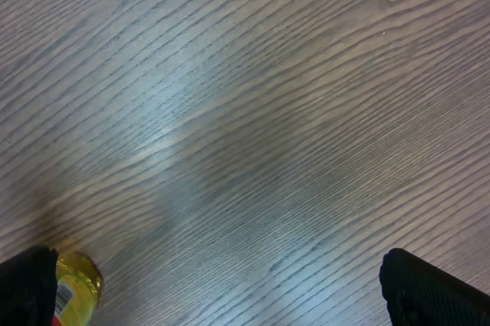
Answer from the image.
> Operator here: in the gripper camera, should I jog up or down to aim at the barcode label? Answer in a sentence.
In this camera frame, the fingers aim at the barcode label once they move down.
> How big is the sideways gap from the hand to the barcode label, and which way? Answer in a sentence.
In the left-right direction, the barcode label is displaced from the claw by 0.130 metres left.
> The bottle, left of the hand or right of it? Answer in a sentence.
Compared with the jaws, the bottle is off to the left.
